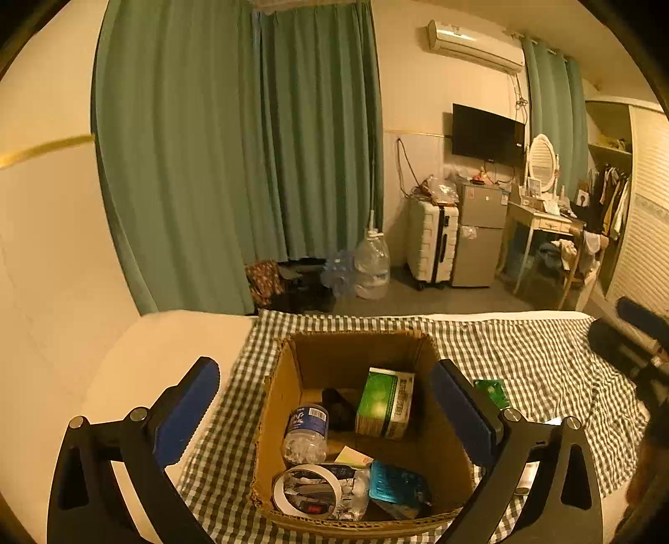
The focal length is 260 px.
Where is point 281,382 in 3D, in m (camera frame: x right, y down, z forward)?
(-0.059, 0.131, 0.334)

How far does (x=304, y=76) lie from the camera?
151.2 centimetres

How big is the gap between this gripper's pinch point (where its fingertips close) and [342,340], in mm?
256

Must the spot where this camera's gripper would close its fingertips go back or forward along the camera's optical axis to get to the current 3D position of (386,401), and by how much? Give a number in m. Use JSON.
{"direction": "forward", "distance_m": 0.210}

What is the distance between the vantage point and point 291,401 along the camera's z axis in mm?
372

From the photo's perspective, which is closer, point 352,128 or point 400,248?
point 352,128

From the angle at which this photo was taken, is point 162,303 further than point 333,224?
No

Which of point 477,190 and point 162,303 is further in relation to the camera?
point 477,190

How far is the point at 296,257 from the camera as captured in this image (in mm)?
2296

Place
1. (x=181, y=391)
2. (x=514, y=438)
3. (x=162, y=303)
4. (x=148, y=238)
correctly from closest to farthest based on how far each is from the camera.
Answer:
(x=514, y=438), (x=181, y=391), (x=148, y=238), (x=162, y=303)

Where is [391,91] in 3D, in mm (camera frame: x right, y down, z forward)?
(511, -1495, 1503)

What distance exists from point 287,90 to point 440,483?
2.289 metres

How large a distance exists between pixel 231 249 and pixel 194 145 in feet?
1.973

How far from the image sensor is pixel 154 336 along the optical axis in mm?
570

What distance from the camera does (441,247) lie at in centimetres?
164.7

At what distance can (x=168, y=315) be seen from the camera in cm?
64.9

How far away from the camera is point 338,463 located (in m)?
0.297

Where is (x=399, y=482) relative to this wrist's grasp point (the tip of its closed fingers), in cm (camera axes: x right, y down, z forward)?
(10.2, 22.8, 13.0)

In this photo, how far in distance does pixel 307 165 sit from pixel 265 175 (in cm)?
34.3

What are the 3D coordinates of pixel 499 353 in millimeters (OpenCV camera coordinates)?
(395, 150, 470)

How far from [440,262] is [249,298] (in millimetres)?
1322

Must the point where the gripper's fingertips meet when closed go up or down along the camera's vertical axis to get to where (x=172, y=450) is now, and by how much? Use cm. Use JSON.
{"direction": "down", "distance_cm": 2.2}

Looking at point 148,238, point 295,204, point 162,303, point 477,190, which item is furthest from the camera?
point 295,204

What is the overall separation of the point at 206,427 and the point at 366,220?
1.933 meters

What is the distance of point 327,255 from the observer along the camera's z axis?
2258 mm

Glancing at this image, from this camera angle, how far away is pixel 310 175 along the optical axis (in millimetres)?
1925

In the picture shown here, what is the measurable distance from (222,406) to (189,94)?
117.4 cm
